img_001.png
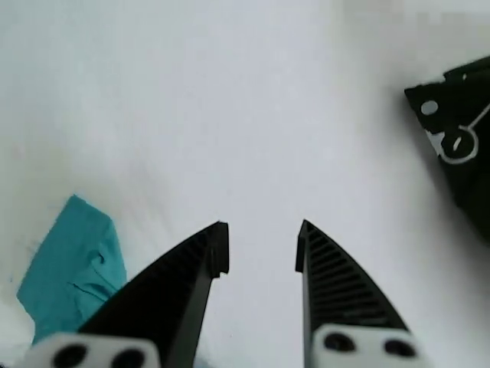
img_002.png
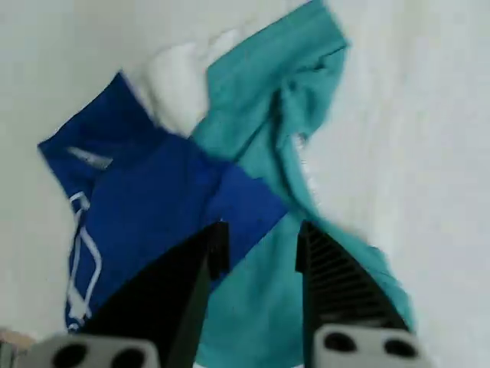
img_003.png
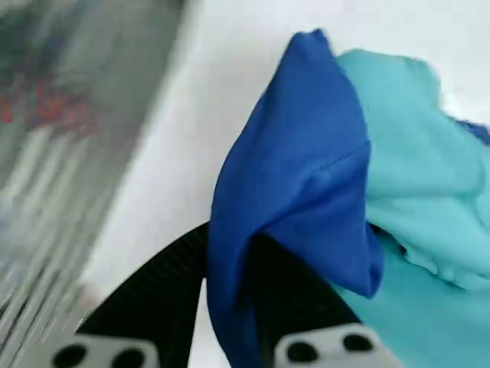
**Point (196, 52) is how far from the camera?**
383 millimeters

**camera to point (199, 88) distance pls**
372 millimeters

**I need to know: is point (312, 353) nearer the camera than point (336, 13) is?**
Yes

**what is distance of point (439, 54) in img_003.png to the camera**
291 millimeters

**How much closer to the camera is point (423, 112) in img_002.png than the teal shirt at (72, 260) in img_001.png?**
41 millimeters

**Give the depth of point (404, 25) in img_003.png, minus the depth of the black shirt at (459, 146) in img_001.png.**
66 millimeters

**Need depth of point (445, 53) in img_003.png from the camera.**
290 millimeters

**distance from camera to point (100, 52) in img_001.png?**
284 millimeters

